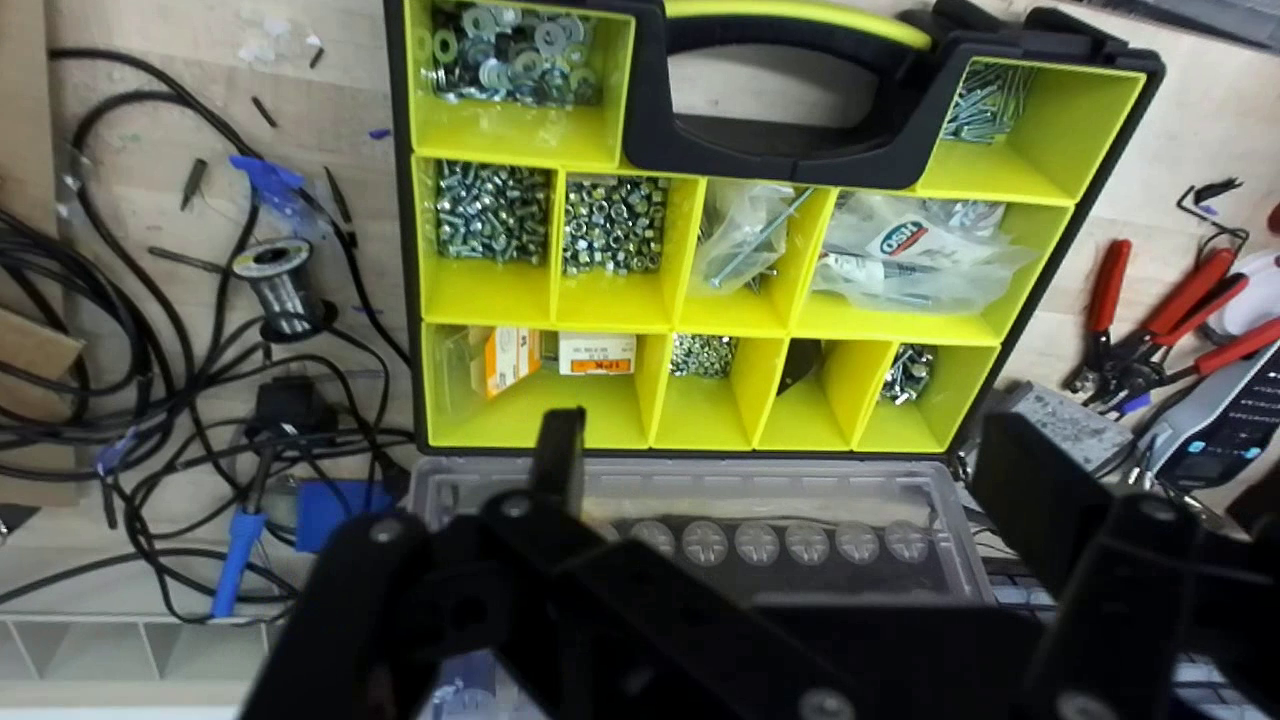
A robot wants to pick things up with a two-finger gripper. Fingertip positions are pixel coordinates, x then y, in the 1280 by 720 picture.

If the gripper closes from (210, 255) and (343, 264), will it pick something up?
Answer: Yes

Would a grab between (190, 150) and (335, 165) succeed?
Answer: No

